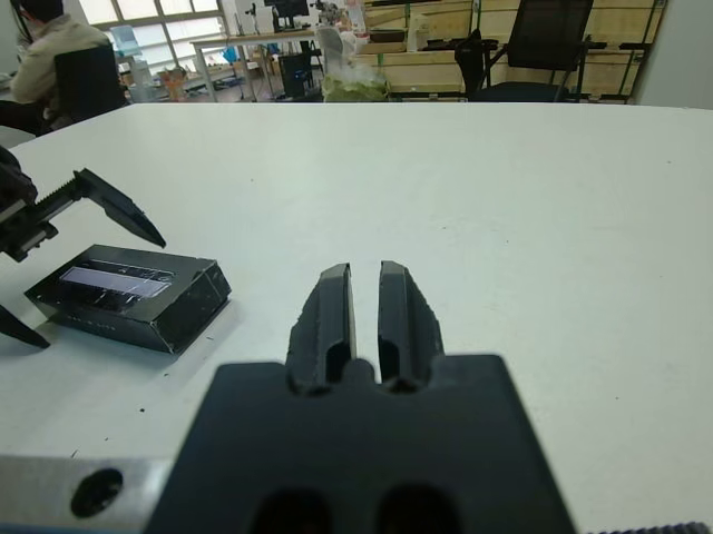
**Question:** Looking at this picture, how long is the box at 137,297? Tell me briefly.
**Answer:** In real life, the box at 137,297 is about 4.9 in long.

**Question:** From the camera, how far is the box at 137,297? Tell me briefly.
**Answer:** In camera coordinates, the box at 137,297 has a depth of 7.3 in.

